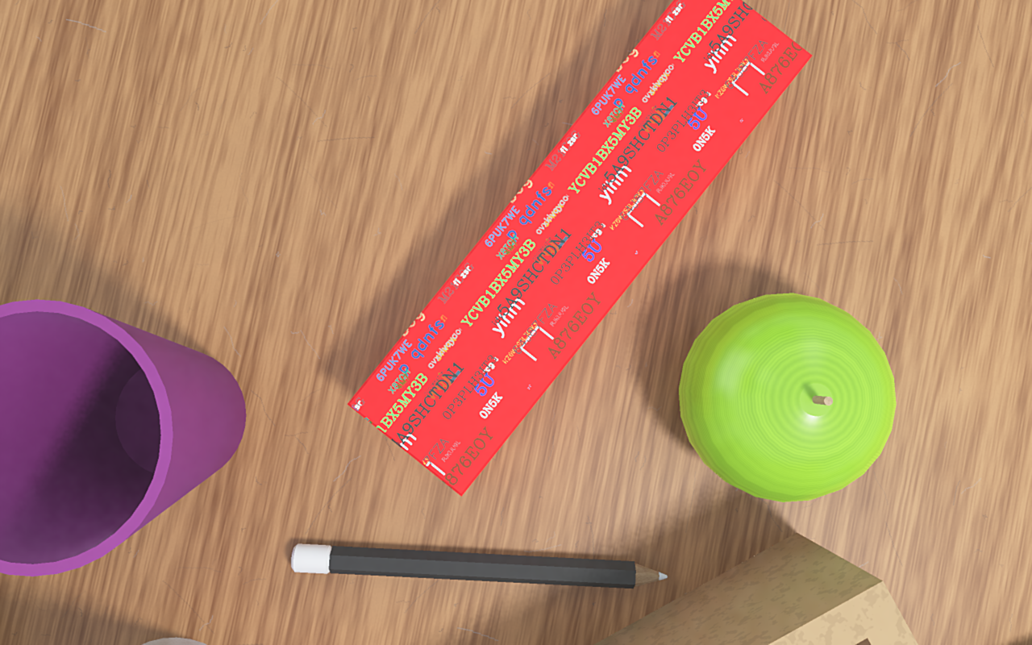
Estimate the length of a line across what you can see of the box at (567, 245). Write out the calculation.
True size ≈ 18.6 cm
Edge pixels: (404, 450), (755, 11)
Size in pixels = √((755 - 404)² + (450 - 11)²) = 562 px
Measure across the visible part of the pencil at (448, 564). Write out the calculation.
True size ≈ 13.2 cm
Edge pixels: (292, 557), (665, 576)
Size in pixels = √((665 - 292)² + (576 - 557)²) = 373 px
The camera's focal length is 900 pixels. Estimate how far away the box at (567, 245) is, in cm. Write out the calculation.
Depth = focal length · true size / size in pixels = 900 · 18.6 / 562 = 29.8 cm
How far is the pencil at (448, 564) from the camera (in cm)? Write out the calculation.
Depth = focal length · true size / size in pixels = 900 · 13.2 / 373 = 31.8 cm
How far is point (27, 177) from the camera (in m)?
0.33
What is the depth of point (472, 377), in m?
0.29
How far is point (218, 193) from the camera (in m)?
0.33
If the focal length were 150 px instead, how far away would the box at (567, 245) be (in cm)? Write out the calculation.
Depth = focal length · true size / size in pixels = 150 · 18.6 / 562 = 5.0 cm
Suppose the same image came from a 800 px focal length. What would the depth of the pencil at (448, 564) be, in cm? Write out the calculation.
Depth = focal length · true size / size in pixels = 800 · 13.2 / 373 = 28.3 cm
